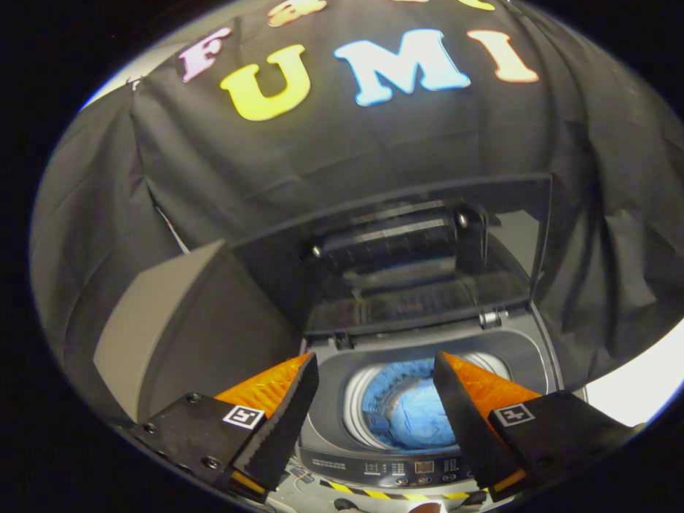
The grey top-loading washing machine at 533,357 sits 204 millimetres from the camera.
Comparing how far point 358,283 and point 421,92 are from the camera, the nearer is point 358,283.
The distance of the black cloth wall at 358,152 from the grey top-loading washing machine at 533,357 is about 737 millimetres.
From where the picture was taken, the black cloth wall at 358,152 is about 684 millimetres away.
